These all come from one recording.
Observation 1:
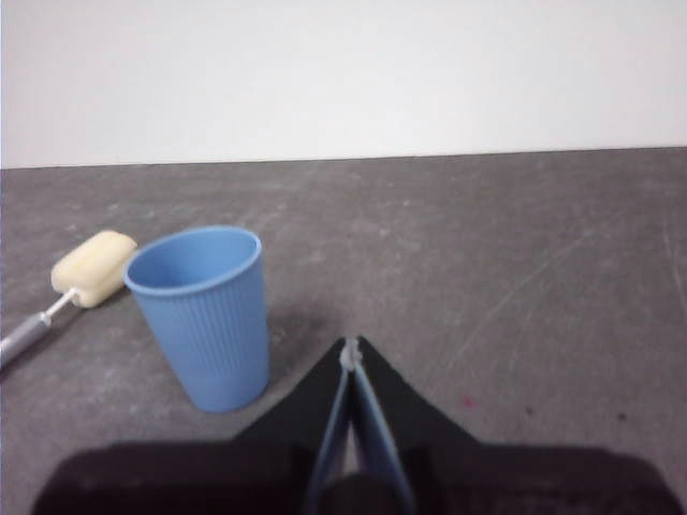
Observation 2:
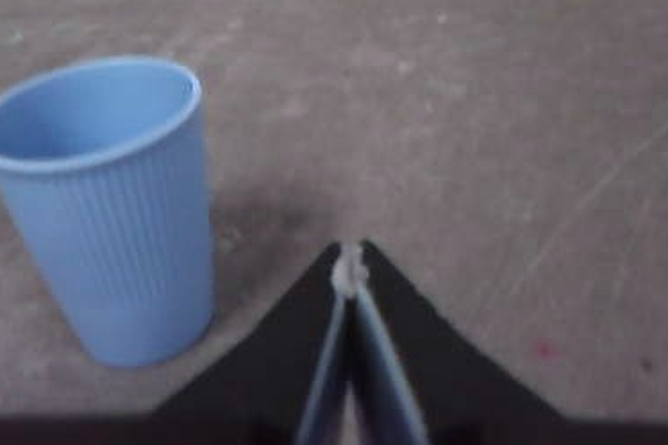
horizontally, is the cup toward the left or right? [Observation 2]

left

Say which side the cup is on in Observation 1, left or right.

left

